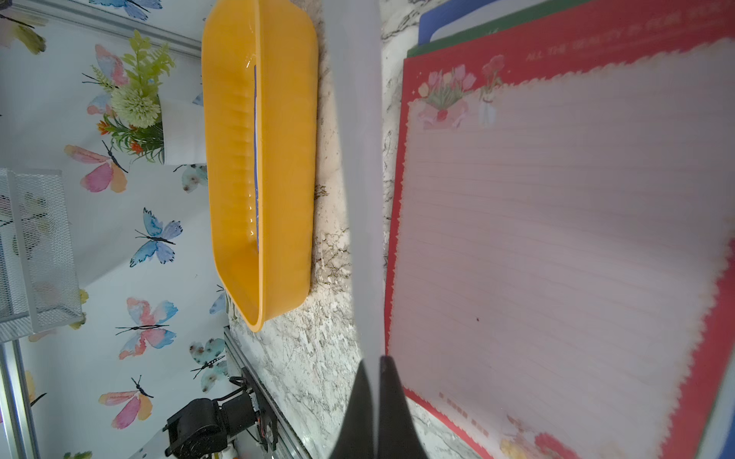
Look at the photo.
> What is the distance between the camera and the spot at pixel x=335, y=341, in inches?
12.2 inches.
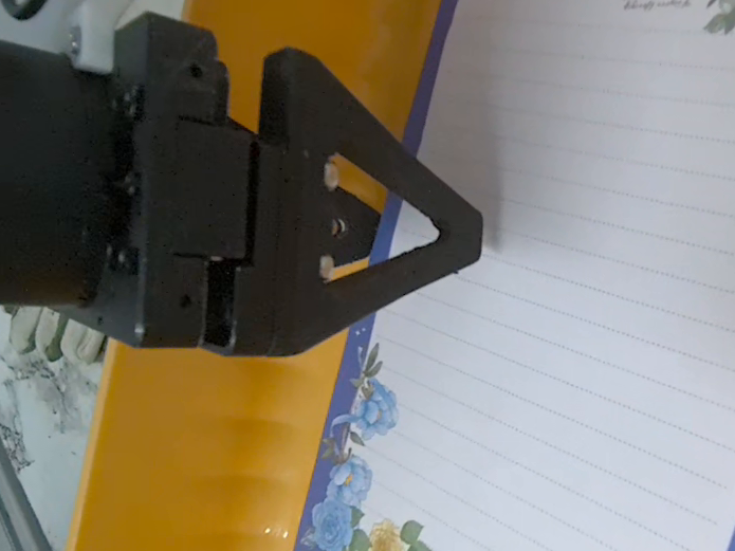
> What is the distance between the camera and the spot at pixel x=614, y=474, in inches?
7.3 inches.
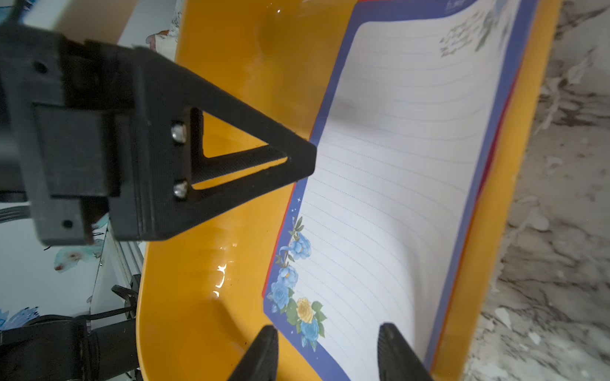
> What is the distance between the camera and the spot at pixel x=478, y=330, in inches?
4.9 inches.
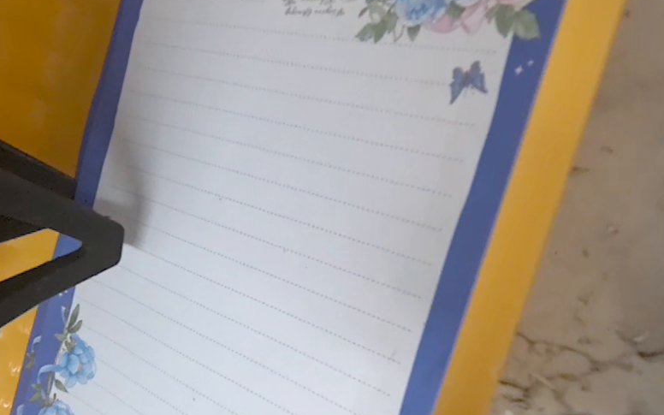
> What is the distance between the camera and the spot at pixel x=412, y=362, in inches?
6.5 inches.
